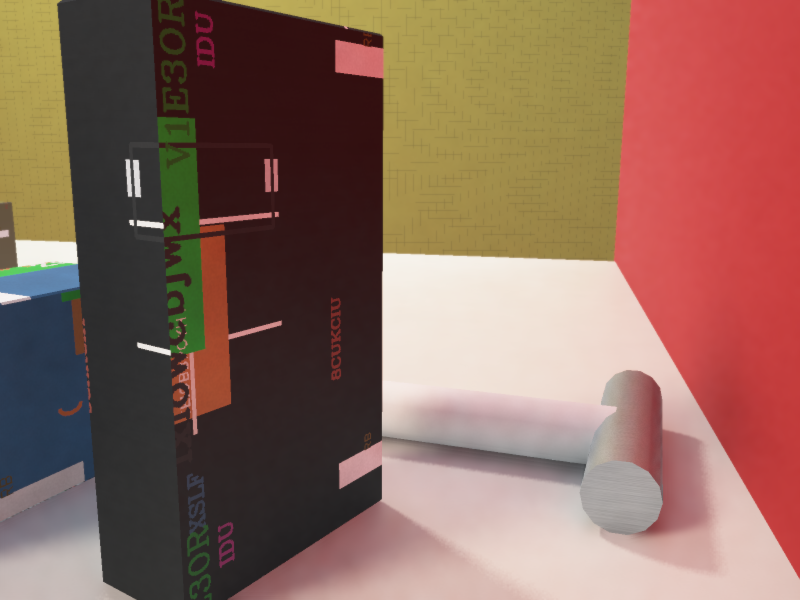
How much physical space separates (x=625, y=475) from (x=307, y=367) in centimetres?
11.2

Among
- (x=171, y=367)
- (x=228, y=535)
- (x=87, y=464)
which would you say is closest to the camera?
(x=171, y=367)

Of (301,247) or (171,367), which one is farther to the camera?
(301,247)

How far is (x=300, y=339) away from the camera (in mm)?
229

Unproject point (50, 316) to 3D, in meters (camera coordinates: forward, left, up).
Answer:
(0.270, 0.125, -0.006)

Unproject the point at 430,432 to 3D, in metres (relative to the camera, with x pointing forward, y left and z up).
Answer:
(0.319, -0.013, -0.056)

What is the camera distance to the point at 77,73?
0.191 metres

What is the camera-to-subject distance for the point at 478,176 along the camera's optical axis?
3.037 meters

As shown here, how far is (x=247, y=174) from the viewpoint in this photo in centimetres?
20.3

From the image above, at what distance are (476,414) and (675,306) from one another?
20.9 centimetres

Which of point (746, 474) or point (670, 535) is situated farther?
point (746, 474)

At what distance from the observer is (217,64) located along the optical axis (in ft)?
0.622

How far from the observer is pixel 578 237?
10.180ft

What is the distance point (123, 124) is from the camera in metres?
0.184

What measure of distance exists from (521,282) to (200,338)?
1.826 feet

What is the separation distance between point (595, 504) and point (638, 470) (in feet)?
0.064

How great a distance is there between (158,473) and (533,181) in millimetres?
2961

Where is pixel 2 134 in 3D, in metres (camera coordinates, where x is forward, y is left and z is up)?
(2.935, 1.554, 0.647)

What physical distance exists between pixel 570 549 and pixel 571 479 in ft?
0.177

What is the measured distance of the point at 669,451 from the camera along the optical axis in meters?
0.326

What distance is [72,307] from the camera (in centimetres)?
27.8

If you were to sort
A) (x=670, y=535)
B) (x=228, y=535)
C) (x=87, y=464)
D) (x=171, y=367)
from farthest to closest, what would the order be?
1. (x=87, y=464)
2. (x=670, y=535)
3. (x=228, y=535)
4. (x=171, y=367)
